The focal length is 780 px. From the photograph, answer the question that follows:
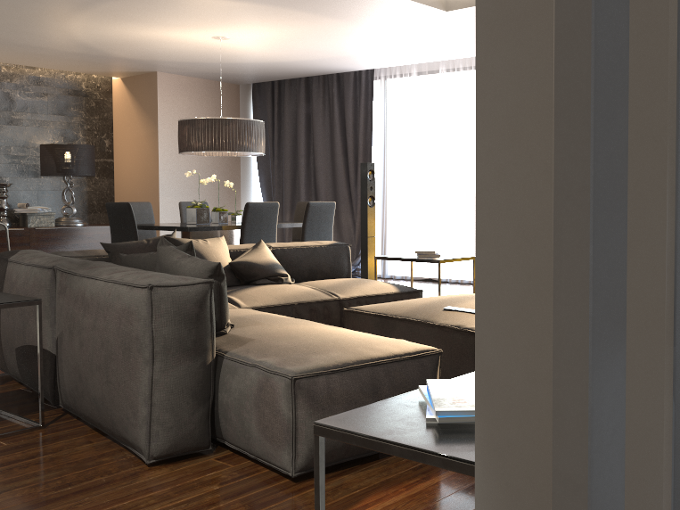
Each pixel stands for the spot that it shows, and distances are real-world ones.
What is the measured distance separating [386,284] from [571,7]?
15.4 ft

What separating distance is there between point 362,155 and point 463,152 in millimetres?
1309

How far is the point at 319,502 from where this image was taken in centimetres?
151

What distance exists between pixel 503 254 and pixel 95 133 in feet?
31.6

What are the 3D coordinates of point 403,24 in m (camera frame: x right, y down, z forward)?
(0.55, -2.00, 6.74)

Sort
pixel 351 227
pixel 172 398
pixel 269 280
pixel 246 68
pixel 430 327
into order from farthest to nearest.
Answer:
pixel 351 227 → pixel 246 68 → pixel 269 280 → pixel 430 327 → pixel 172 398

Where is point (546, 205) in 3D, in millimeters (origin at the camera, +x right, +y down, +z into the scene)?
(238, -57, 890)

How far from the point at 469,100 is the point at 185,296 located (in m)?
6.53

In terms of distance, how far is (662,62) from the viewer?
25.4 inches

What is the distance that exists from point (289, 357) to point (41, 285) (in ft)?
5.16

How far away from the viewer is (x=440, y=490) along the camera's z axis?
2.66 meters

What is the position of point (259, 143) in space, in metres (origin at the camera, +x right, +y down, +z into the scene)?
(-0.74, -1.04, 7.32)

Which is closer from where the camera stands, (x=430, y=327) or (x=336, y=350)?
(x=336, y=350)

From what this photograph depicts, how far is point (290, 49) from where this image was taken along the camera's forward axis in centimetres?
793

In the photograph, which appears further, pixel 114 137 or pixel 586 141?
pixel 114 137

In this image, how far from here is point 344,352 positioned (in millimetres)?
2983

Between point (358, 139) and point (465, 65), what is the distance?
5.21 ft

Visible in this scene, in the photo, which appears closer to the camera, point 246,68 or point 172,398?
point 172,398

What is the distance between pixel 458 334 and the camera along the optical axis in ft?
12.0

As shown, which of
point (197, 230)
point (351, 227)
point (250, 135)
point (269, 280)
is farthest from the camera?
point (351, 227)

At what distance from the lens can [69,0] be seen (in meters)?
6.06

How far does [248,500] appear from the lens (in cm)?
262

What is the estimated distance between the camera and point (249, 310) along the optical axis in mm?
4159
